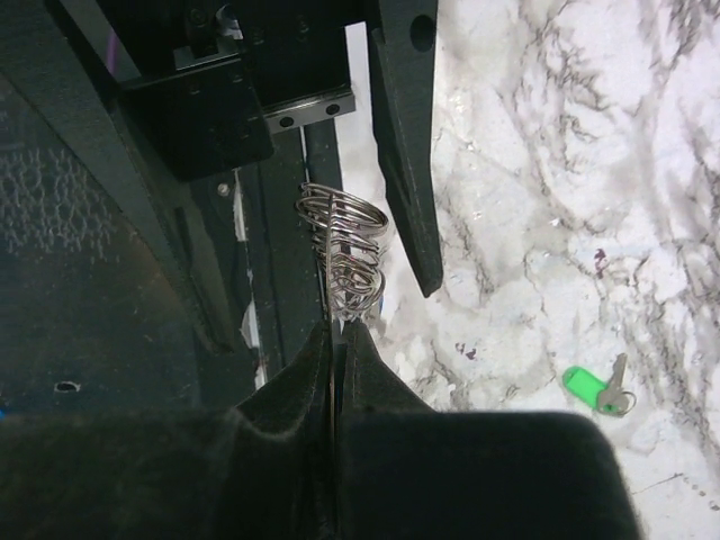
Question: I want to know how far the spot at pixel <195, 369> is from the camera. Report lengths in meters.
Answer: 0.407

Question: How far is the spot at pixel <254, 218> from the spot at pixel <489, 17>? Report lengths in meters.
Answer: 0.269

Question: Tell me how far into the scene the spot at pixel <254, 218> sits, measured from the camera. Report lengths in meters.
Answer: 0.400

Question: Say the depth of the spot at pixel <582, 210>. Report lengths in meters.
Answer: 0.369

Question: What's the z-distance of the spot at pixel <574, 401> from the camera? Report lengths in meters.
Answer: 0.371

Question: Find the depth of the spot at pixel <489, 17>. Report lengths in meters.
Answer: 0.375

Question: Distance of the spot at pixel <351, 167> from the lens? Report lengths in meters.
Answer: 0.391

